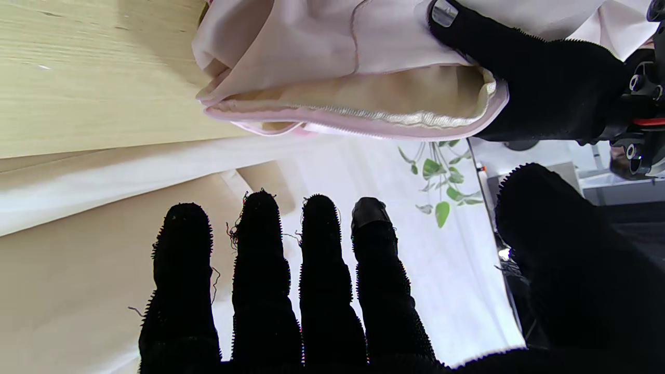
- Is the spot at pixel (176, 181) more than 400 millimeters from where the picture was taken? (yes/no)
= yes
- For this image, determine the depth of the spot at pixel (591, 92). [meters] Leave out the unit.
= 0.165
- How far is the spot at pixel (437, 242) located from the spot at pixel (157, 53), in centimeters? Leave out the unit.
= 94.4
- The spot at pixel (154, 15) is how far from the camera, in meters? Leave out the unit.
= 0.193
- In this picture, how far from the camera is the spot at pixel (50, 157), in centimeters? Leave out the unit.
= 37.7
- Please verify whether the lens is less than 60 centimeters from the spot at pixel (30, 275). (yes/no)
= yes
